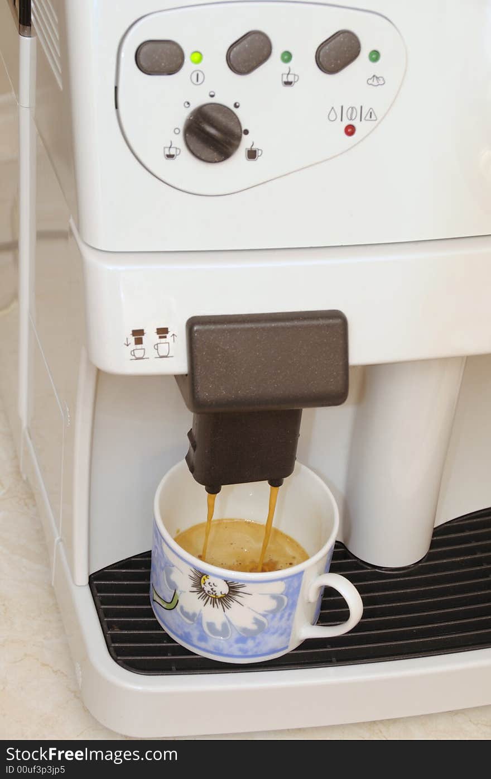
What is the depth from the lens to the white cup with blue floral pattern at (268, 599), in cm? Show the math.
Opposite edges: (149, 601), (362, 601)
Physical span across the view ≈ 13.0 cm
Span in pixels = 362 - 149 = 213 px
Focal length ≈ 1790 px
Distance = focal length · physical span / span in pixels = 1790 · 13.0 / 213 = 109.2 cm
